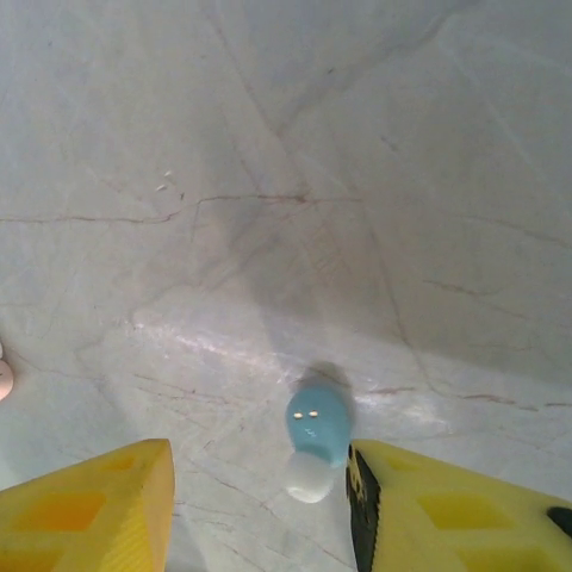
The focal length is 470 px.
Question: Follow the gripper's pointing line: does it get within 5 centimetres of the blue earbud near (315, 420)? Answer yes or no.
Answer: Yes.

